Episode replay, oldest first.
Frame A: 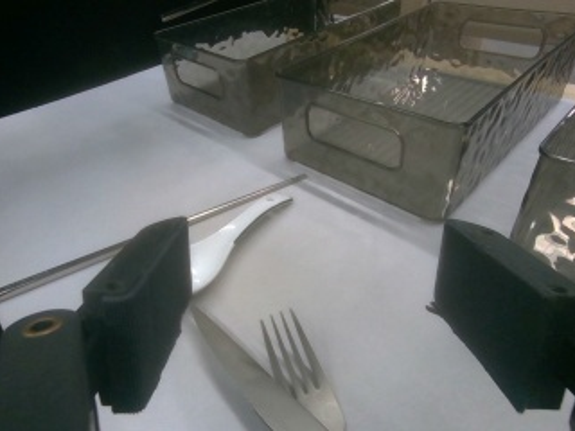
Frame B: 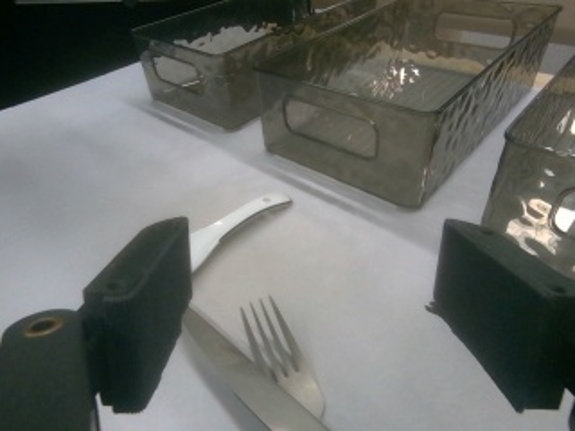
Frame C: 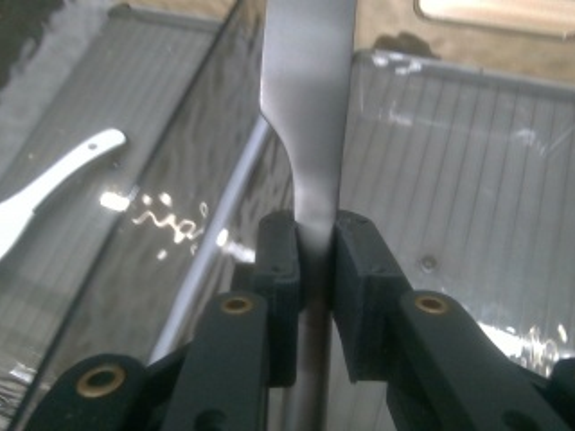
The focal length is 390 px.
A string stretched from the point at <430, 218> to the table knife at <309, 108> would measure 14 centimetres.
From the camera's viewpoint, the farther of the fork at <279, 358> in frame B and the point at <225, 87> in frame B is the point at <225, 87> in frame B.
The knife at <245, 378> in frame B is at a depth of 18 centimetres.
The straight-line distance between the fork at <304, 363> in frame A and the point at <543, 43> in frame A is 40 centimetres.
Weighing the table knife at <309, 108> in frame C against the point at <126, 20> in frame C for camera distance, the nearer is the table knife at <309, 108> in frame C.
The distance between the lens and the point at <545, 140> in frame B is 32 centimetres.
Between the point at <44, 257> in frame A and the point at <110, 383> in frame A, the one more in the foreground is the point at <110, 383> in frame A.
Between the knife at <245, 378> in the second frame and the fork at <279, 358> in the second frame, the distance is 3 centimetres.
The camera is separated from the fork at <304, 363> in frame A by 20 centimetres.
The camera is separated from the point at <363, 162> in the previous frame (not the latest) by 28 centimetres.
